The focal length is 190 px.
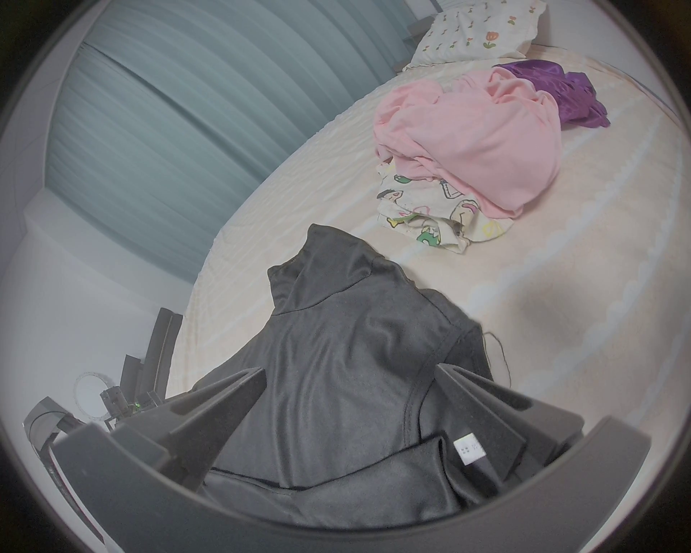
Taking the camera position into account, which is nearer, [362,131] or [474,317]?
[474,317]

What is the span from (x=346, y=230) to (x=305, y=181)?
0.332m

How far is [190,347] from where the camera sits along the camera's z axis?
52.4cm

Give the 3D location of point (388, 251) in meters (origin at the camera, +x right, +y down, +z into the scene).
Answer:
(0.048, -0.028, 0.205)

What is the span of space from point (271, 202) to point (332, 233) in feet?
1.531

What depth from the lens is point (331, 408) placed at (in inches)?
6.17

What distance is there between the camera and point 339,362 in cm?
17.6

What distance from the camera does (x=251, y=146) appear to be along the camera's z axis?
1.068m

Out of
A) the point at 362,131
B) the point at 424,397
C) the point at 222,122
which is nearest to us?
the point at 424,397

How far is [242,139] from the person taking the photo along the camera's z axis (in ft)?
3.337

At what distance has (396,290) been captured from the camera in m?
0.148

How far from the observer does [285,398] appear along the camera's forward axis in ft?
0.623

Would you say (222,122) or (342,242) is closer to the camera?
(342,242)

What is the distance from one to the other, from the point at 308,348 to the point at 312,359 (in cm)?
1.4

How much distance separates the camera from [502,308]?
0.375 feet

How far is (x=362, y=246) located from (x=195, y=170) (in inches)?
65.96

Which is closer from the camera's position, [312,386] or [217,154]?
[312,386]

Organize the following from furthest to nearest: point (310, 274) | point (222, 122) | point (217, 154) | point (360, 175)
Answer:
point (217, 154)
point (222, 122)
point (360, 175)
point (310, 274)

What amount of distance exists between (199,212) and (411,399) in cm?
197.7

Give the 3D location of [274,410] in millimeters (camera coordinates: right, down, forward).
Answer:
(-86, 162, 188)

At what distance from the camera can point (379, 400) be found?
137 millimetres

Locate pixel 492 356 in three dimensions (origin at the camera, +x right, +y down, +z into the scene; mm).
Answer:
(105, 57, 106)

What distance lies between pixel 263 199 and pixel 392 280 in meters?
0.765
